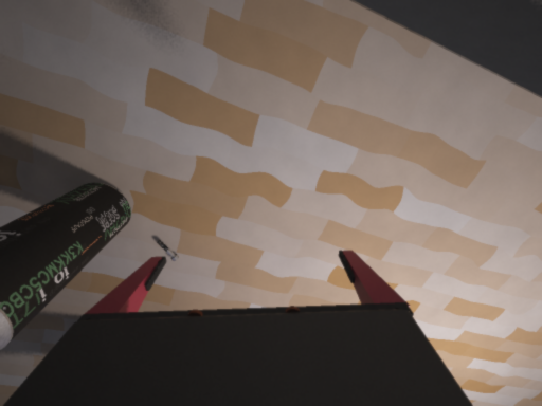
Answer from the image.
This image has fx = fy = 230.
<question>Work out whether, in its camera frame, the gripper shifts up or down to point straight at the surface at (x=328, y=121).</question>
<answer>Move the hand up.</answer>
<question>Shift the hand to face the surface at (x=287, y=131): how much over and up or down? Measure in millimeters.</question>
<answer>Approximately 28mm to the right and 53mm up.</answer>
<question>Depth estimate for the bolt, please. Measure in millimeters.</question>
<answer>249mm.</answer>
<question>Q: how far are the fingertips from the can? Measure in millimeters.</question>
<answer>That's about 126mm.</answer>
